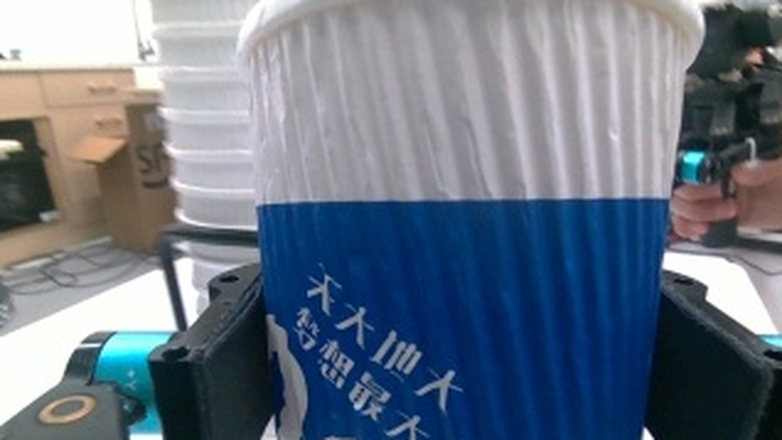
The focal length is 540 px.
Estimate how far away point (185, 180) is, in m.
0.210
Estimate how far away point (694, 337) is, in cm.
7.7
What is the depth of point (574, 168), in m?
0.064
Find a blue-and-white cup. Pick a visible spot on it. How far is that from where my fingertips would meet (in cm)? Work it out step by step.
Where the fingertips would meet: pixel (446, 329), depth ≈ 11.4 cm
Blue-and-white cup: pixel (458, 306), depth ≈ 6.5 cm
Forward = object depth − fingertip depth = 6.5 − 11.4 = -4.9 cm
Right of the fingertips ≈ -0.3 cm
Down from the fingertips ≈ -0.6 cm
Distance = √(forward² + right² + down²) = √((-4.9)² + (-0.3)² + (-0.6)²) = 4.9 cm
